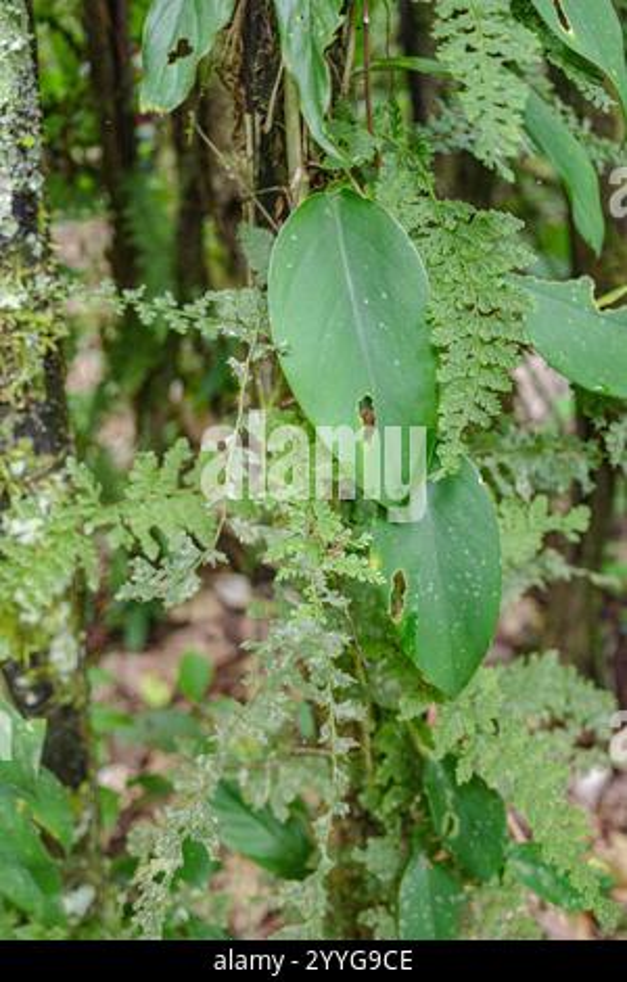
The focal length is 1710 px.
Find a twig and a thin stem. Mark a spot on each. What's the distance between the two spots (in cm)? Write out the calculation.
Twig: at (235, 176), depth ≈ 85.9 cm
Thin stem: at (293, 141), depth ≈ 82.5 cm
Offset across the image ≈ 3.2 cm
Depth offset = 85.9 − 82.5 = 3.4 cm
Straight-line distance = √(offset across the image² + depth offset²) = √(3.2² + 3.4²) = 4.7 cm
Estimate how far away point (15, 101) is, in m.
0.846
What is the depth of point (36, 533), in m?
0.885
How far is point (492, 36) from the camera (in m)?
0.763
